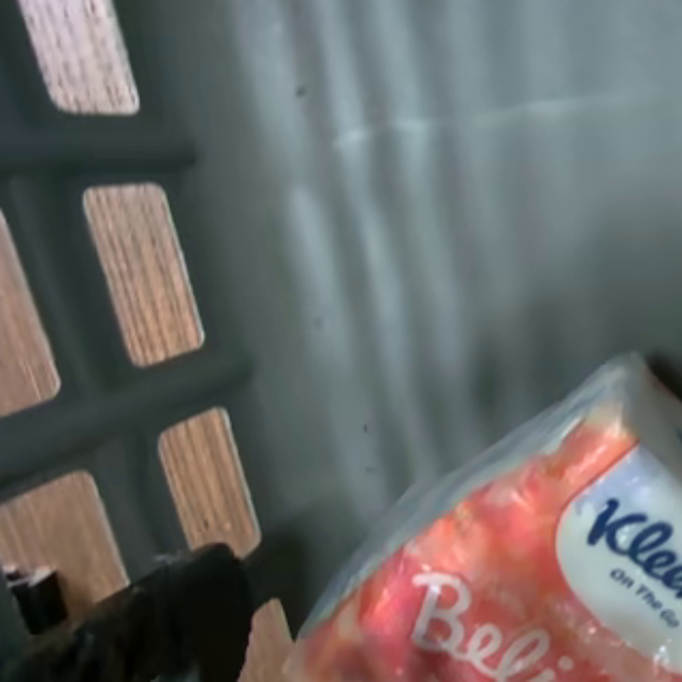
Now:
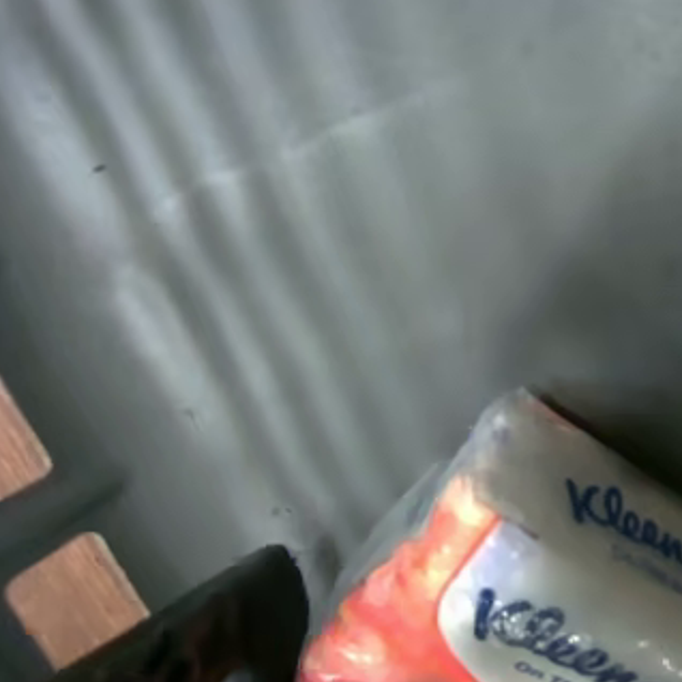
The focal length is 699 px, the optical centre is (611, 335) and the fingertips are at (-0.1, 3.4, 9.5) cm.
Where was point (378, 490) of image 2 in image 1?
[473, 429]
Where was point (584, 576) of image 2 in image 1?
out of view
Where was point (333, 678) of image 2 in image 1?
[433, 567]
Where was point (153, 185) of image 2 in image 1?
[343, 117]
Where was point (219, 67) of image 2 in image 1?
[441, 31]
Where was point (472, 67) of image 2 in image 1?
[659, 84]
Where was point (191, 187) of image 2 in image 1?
[380, 127]
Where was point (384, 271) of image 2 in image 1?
[534, 234]
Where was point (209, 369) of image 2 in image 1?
[343, 289]
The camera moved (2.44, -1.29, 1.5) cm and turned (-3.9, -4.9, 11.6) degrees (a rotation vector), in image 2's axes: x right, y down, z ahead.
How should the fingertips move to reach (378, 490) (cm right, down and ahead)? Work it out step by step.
Match in image 1: (473, 429)
Lens distortion: small
Corrected for the turn = (473, 429) rotated by (3.9, 4.9, -11.6) degrees = (551, 400)
Shift in x = 551 - 378 = 173 px
Pixels from centre = 551 - 611 = -60 px
Depth = (focal length * move right - pixels from centre * move ahead) / shift = (699 * 2.44 - (-60) * 1.5) / 173 = (1705.56 - (-90)) / 173 = 1795.56 / 173 = 10.4 cm
Right of the camera = (x - centre x) * depth / focal length = (378 - 611) * 10.4 / 699 = -3.5 cm
Down from the camera = (y - centre y) * depth / focal length = (490 - 335) * 10.4 / 699 = 2.3 cm
Offset = (right, down, depth) - fingertips = (-3.5, 2.3, 10.4) - (-0.1, 3.4, 9.5) = (-3.4, -1.1, 0.9) cm
Would the fingertips close on that exact spot? maybe
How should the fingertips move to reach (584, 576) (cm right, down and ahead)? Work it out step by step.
Match in image 1: out of view, so can't triangulate
Estimated depth: about 7.2 cm
Right of the camera = (x - centre x) * depth / focal length = (584 - 611) * 7.2 / 699 = -0.3 cm
Down from the camera = (y - centre y) * depth / focal length = (576 - 335) * 7.2 / 699 = 2.5 cm
Offset = (right, down, depth) - fingertips = (-0.3, 2.5, 7.2) - (-0.1, 3.4, 9.5) = (-0.2, -0.9, -2.3) cm
Would the fingertips close on that exact spot? maybe
